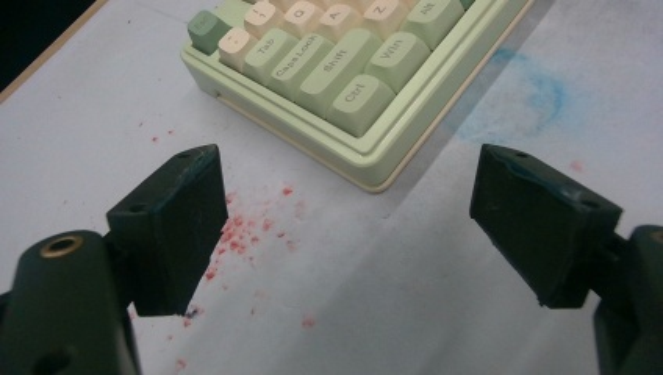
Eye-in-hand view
Estimate how far pixel (102, 153) lies from pixel (238, 225) in the physical scene. Report lengths in metres. -> 0.13 m
Tell me the distance from the camera to pixel (613, 27). Report lengths in metres. -> 0.13 m
How far back from the lens is pixel (573, 130)? Report lengths in metres. -> 0.12 m
